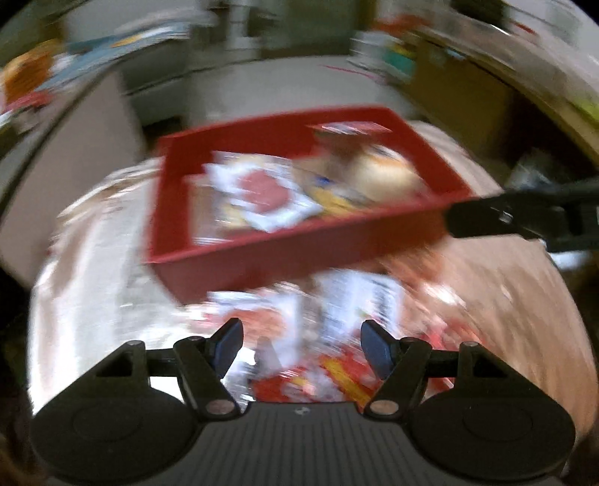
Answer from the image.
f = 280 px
**Given the spot at (140,76) and the spot at (487,301), return the one farther from the camera.
A) the spot at (487,301)
B) the spot at (140,76)**
B

**between the spot at (419,256) and the spot at (312,74) which is further from camera
A) the spot at (312,74)
B) the spot at (419,256)**
A

**What's the camera depth reading for the spot at (494,308)?
A) 0.34 meters
B) 0.16 meters
C) 0.23 meters
D) 0.11 meters**
C

**how far between the spot at (140,76) and the spot at (487,301)
A) 0.93 meters
B) 1.94 meters**
A

**what is distance of the spot at (200,307) to the camera
A) 0.12 meters
B) 0.23 meters**
B

**Compute the depth of the spot at (425,320) in camera coordinates.
A) 0.14 meters
B) 0.09 meters
C) 0.36 meters
D) 0.23 meters**
D

**Next, the distance between the spot at (200,307) and the spot at (419,256).
A) 0.06 meters
B) 0.03 meters
C) 0.11 meters
D) 0.21 meters**
D

